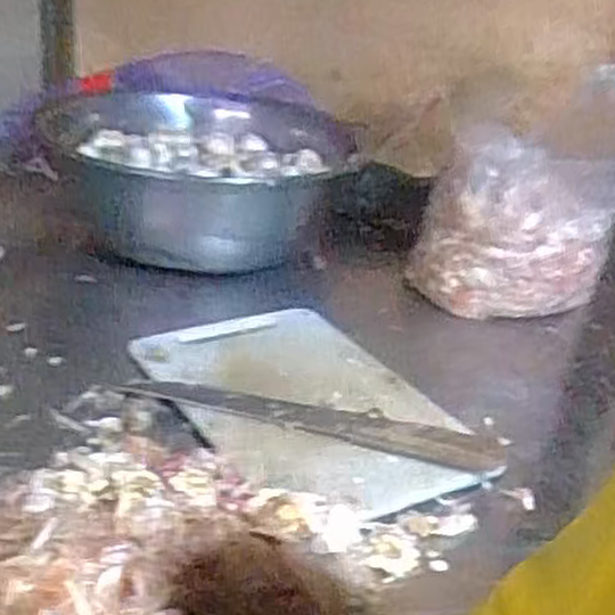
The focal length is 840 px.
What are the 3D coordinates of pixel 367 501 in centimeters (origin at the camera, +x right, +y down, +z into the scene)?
(5.0, 16.3, 70.4)

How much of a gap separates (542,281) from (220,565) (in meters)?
0.613

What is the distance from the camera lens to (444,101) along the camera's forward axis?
1.453 metres

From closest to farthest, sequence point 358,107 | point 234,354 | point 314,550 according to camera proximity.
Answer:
point 314,550 < point 234,354 < point 358,107

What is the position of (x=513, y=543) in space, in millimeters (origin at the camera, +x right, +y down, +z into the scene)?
(175, 201, 712)

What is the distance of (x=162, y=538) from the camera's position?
60.3 cm

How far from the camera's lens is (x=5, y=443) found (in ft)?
2.402

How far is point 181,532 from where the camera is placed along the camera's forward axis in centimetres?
61.0

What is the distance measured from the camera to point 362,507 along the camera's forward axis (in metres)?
0.698

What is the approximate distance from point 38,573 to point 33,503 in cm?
12.2

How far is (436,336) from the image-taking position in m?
1.026

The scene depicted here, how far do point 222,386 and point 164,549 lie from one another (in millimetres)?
258

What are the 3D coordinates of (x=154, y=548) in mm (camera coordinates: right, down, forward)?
(-108, 170, 588)

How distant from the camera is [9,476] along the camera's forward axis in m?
0.683

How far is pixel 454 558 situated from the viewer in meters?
0.683

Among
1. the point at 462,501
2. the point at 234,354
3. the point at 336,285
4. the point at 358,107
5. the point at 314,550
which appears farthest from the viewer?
the point at 358,107

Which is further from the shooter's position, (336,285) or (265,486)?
(336,285)

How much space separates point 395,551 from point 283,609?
0.123 metres

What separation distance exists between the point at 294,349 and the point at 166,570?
1.259ft

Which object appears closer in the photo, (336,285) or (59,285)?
(59,285)

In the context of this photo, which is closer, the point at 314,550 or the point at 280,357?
the point at 314,550

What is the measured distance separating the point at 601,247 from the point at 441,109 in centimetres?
50.2

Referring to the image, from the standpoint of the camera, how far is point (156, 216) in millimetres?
976
